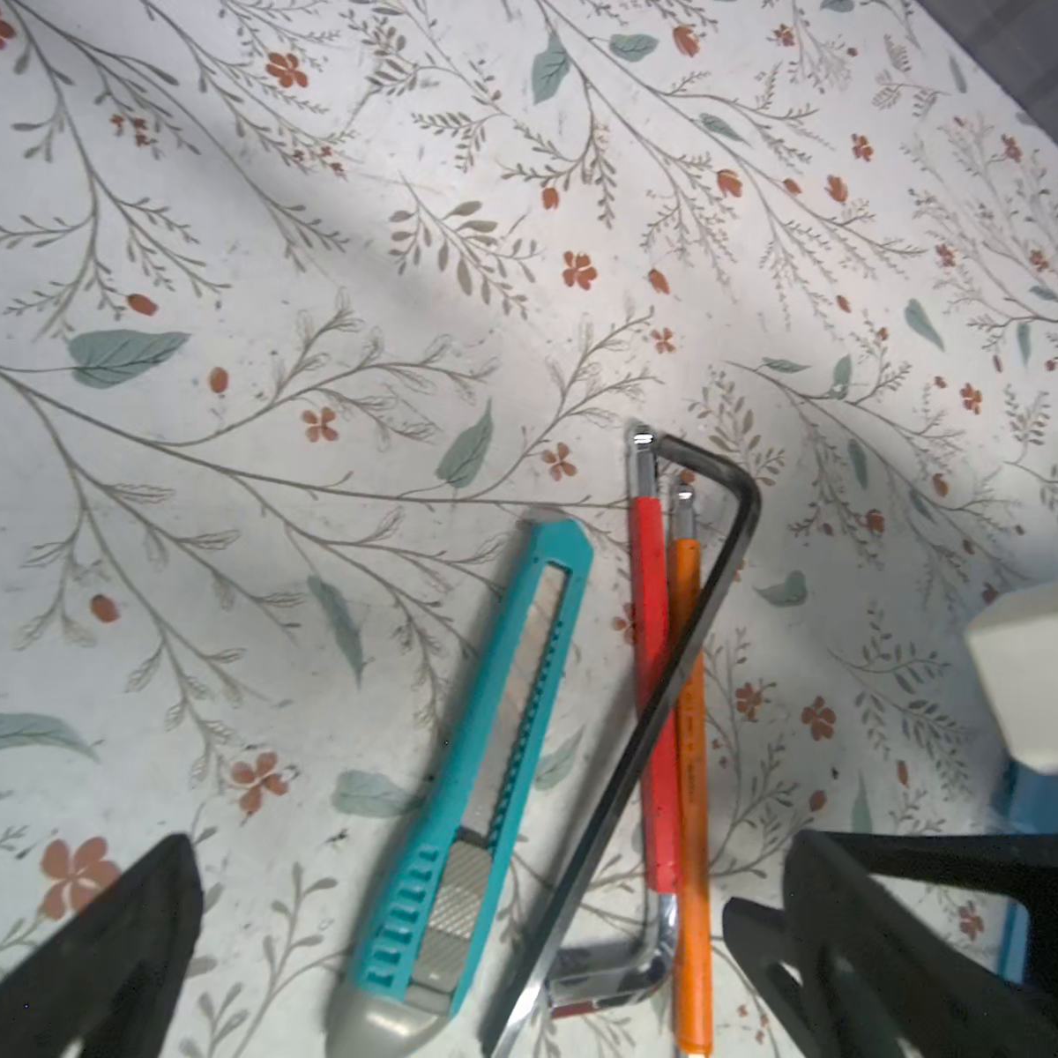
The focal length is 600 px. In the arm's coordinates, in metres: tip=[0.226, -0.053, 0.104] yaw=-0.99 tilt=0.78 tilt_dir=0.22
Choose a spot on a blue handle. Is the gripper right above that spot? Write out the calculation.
Blue handle: at (385, 957)
Going straight down, the gripper lands at: (377, 788)
Gap right in the image ≈ 0.003 m
Gap up in the image ≈ -0.039 m
Image right, in the arm's axes = (cos(yaw), sin(yaw)) = (cos(-0.99), sin(-0.99)) = (0.549, -0.836)
Image up, in the arm's axes = (-sin(yaw), cos(yaw)) = (0.836, 0.549)
Move = gap right × image right + gap up × image up = 0.003 × (0.549, -0.836) + (-0.039) × (0.836, 0.549) = (-0.031, -0.024) m
Goal = tip + move = (0.226, -0.053) + (-0.031, -0.024) = (0.195, -0.077) m
Distance to move = √((-0.031)² + (-0.024)²) = 0.039 m
Lined up (within 0.02 m)? 0.039 ≥ 0.02, so no
